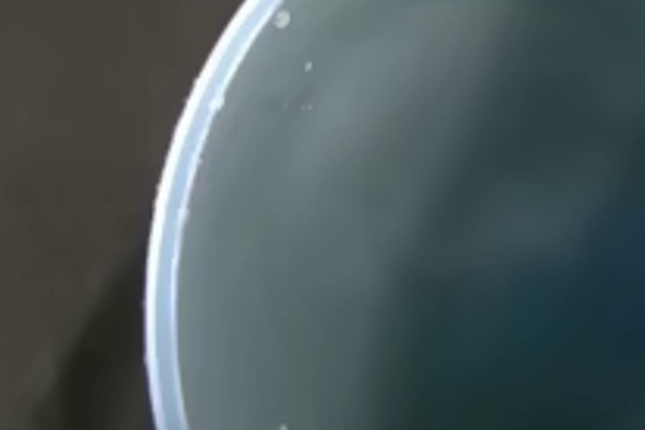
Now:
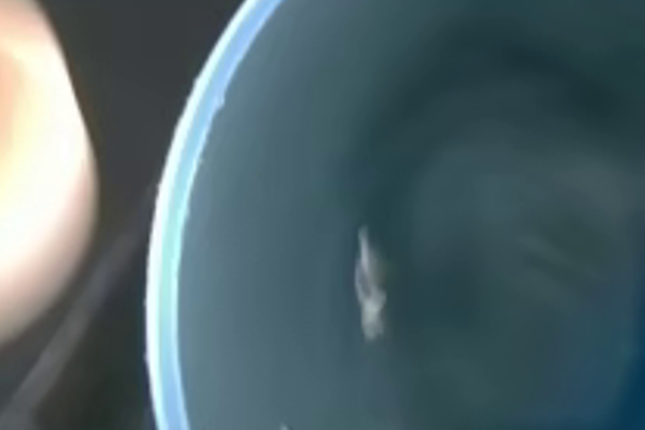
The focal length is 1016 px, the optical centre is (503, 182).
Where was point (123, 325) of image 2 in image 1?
on the gripper
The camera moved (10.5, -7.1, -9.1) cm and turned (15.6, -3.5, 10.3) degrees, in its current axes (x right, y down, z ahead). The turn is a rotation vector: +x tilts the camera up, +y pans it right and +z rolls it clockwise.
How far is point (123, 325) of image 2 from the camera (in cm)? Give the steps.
Match in image 1: it moves with the camera, so can't triangulate
Depth ≈ 9.2 cm
